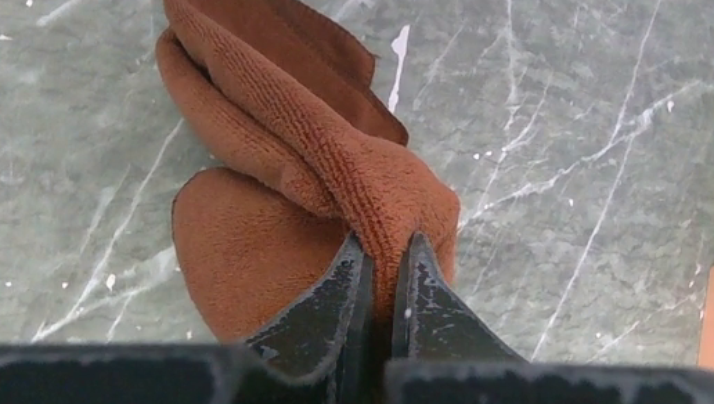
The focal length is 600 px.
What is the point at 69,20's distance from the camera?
0.995 ft

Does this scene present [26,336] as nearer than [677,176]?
Yes

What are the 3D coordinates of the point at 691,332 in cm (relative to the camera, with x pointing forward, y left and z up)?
(49.7, -29.2, -11.5)

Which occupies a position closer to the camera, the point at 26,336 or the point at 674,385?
the point at 674,385

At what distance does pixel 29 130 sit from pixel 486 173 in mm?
267

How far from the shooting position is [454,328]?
86 mm

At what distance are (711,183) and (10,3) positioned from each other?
0.531m

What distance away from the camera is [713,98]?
50.4cm

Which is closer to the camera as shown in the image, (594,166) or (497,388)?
(497,388)

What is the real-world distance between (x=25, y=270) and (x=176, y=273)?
6.8 centimetres

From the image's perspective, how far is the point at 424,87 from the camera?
1.260ft

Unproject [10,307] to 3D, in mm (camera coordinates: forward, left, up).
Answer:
(299, 161, -49)

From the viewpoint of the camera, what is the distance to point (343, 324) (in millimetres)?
90

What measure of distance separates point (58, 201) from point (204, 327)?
0.096 m

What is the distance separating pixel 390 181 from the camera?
0.499 feet

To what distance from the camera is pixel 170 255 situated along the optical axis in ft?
1.070

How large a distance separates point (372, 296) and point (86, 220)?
9.81 inches

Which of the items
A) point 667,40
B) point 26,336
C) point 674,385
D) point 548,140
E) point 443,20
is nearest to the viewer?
point 674,385

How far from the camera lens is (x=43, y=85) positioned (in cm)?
30.0

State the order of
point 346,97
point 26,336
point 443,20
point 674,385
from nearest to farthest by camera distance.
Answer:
point 674,385 → point 26,336 → point 346,97 → point 443,20

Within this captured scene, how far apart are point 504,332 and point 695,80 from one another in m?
0.290

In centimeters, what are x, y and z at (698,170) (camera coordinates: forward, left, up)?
(49.8, -30.2, 2.7)

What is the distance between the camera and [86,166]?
1.013 ft
